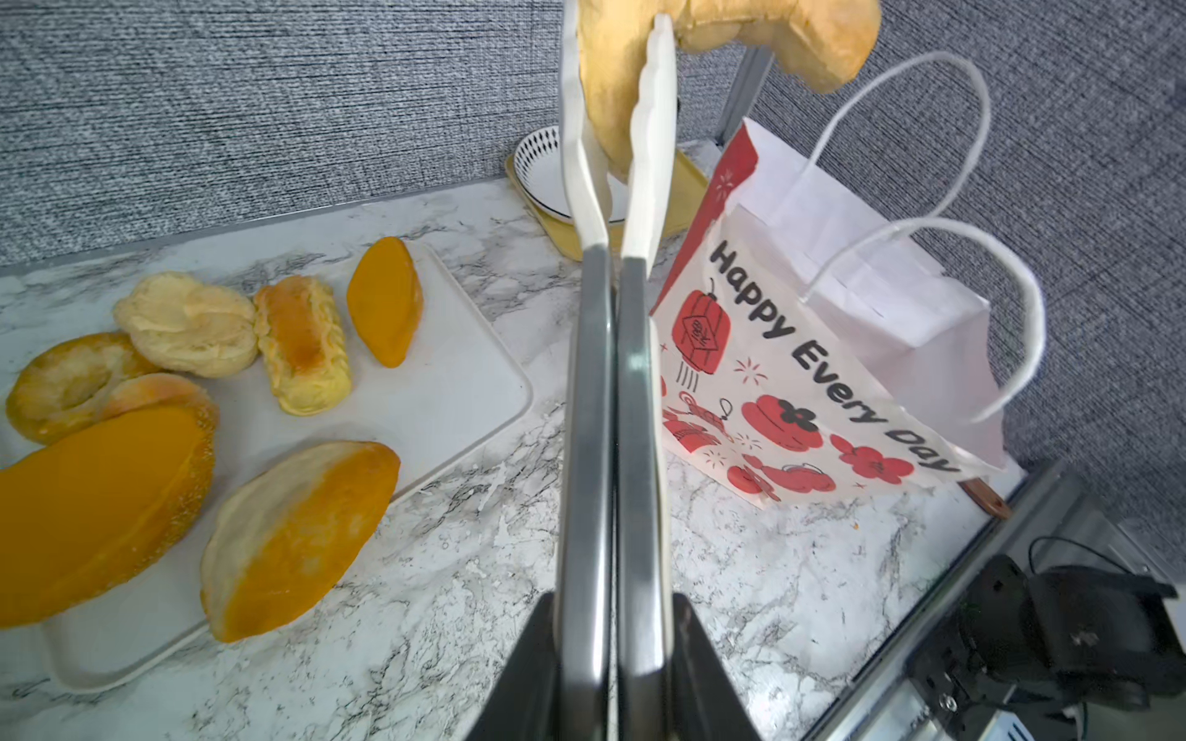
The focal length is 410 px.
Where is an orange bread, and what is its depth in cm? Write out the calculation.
Position in the image: (298, 520)
Edge pixels: (243, 486), (339, 578)
Size in pixels = √((339 − 243)² + (578 − 486)²) = 133 px
True size ≈ 9.3 cm
Distance from the camera = focal length × true size ÷ size in pixels = 410 × 9.3 ÷ 133 = 28.7 cm
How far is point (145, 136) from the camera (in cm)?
41.6
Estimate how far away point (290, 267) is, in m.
0.462
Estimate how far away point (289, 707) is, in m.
0.296
